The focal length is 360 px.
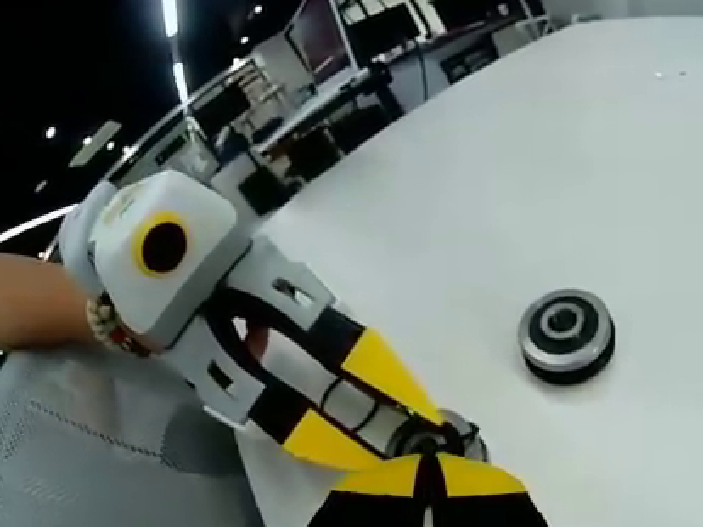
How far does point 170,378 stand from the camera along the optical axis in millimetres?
287

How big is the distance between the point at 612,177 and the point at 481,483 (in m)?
0.23

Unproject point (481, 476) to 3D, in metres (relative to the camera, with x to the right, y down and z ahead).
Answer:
(0.032, 0.058, 0.080)

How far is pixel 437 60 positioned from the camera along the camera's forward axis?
6.066 feet

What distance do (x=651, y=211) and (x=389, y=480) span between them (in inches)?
8.05

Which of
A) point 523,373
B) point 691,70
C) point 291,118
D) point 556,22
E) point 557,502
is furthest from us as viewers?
point 556,22

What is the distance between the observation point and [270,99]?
4260 millimetres

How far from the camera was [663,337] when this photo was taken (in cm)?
10.8

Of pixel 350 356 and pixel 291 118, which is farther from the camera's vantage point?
pixel 291 118

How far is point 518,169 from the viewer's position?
275mm

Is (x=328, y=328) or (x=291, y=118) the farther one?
(x=291, y=118)

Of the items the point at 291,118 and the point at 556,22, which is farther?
the point at 556,22

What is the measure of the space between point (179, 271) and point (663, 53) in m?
0.64

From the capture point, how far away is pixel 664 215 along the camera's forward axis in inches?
5.86

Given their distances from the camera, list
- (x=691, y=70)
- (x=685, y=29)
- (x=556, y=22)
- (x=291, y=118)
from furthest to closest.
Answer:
(x=556, y=22), (x=291, y=118), (x=685, y=29), (x=691, y=70)

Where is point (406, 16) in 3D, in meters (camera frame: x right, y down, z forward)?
(0.328, -1.993, 2.373)

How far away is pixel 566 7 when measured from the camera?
1522 millimetres

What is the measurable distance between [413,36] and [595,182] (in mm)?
2879

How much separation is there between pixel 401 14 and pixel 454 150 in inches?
106.67

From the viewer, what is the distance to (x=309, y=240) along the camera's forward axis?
1.360 feet

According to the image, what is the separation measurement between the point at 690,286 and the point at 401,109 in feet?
2.60

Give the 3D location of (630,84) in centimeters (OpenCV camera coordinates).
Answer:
(31.4, -22.4, 28.9)

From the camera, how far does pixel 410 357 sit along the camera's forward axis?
0.19 metres
